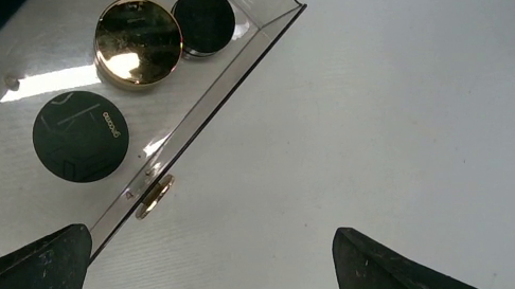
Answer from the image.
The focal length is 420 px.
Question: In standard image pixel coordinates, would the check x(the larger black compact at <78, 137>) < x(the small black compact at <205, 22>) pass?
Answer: Yes.

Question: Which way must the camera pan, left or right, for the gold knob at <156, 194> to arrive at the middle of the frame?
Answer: Left.

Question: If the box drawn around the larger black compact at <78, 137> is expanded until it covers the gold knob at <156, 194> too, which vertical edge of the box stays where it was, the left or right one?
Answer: Left.

